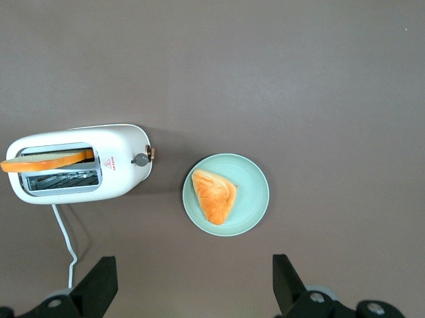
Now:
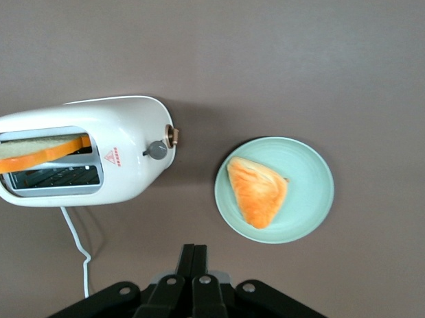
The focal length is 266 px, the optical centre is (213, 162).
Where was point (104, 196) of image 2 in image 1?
[101, 193]
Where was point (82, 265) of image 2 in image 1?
[68, 268]
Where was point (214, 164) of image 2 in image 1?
[181, 176]
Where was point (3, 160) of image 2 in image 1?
[37, 162]
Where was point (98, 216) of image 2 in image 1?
[86, 222]
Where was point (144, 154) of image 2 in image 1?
[132, 162]
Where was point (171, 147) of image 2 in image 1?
[149, 161]
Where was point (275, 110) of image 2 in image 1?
[225, 135]
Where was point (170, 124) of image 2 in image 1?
[148, 144]
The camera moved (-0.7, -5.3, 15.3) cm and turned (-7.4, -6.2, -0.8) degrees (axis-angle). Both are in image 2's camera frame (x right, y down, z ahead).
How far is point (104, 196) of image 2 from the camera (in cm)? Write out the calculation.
In image 1: (101, 193)
Lens distortion: small
With the camera's turn undone = (101, 193) rotated by (7.4, 6.2, 0.8) degrees = (134, 157)
Parallax in y = 157 - 196 = -39 px
Pixels from centre = 157 - 162 = -5 px
Depth = (focal length · move down - pixels from centre · move ahead) / parallax = (266 · (-5.3) - (-5) · 15.3) / (-39) = (-1409.8 - (-76.5)) / (-39) = -1333.3 / (-39) = 34.2 cm
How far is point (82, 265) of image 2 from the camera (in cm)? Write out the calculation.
In image 1: (68, 268)
Lens distortion: small
With the camera's turn undone = (68, 268) rotated by (7.4, 6.2, 0.8) degrees = (107, 224)
Parallax in y = 224 - 265 = -41 px
Pixels from centre = 224 - 162 = 62 px
Depth = (focal length · move down - pixels from centre · move ahead) / parallax = (266 · (-5.3) - 62 · 15.3) / (-41) = (-1409.8 - 948.6) / (-41) = -2358.4 / (-41) = 57.5 cm
